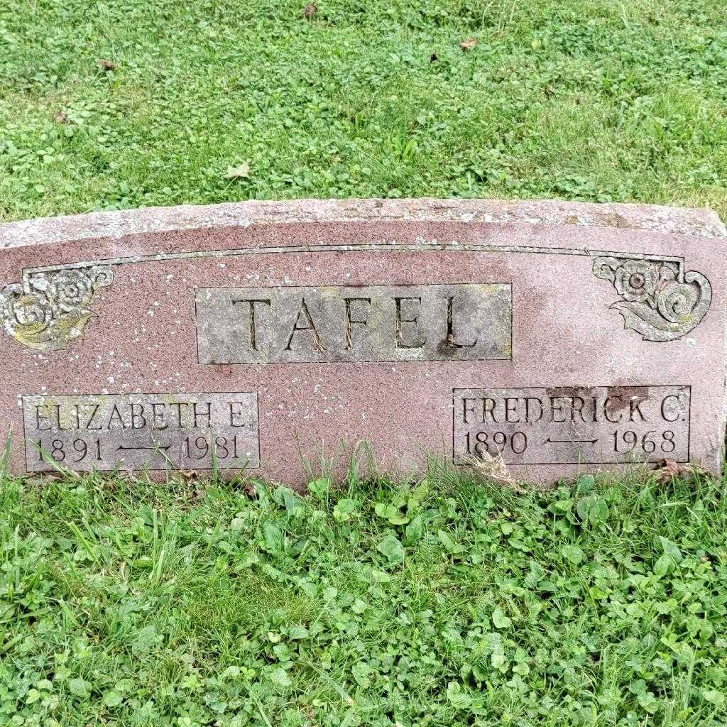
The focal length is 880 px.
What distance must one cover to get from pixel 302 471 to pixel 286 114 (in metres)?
2.81

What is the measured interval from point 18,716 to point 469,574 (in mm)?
1491

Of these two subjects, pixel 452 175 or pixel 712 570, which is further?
pixel 452 175

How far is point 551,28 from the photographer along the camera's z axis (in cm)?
634

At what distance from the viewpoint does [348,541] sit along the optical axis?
3.23 metres

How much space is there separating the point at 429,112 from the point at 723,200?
5.94 ft

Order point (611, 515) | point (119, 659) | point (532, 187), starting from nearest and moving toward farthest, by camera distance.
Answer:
1. point (119, 659)
2. point (611, 515)
3. point (532, 187)

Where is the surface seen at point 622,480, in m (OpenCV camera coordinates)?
(1.03, 0.46, 3.49)

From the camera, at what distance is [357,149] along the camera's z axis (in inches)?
204

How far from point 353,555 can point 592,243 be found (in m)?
1.46

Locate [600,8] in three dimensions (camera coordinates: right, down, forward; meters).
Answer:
(1.77, -2.64, 6.53)

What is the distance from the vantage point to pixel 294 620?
288 centimetres

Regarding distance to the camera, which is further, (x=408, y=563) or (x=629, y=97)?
(x=629, y=97)

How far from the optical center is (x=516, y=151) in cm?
519

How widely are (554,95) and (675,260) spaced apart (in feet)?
8.84

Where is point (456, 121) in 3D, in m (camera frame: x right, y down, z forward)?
(0.57, -1.48, 5.38)

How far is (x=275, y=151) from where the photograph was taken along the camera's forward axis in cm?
521

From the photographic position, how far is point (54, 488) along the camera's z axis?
3391mm

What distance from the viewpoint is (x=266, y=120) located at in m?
5.46

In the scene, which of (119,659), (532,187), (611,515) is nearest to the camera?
(119,659)

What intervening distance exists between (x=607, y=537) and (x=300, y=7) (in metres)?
4.87

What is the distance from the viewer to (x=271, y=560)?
3.11 m
